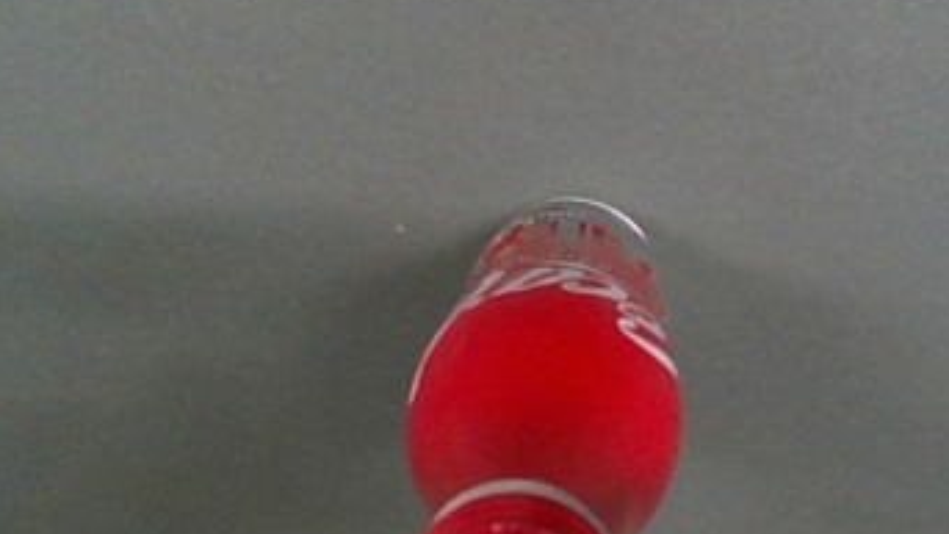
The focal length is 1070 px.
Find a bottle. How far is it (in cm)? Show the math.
Location: (546, 405)
Edges: (413, 469), (667, 482)
Span in pixels = sqrt((667 - 413)^2 + (482 - 469)^2) = 254 px
True span: about 4.3 cm
Depth = focal length * true span / span in pixels = 1070 * 4.3 / 254 = 18.1 cm
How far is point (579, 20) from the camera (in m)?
0.289
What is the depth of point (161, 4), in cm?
28.6
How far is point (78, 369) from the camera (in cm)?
30.4
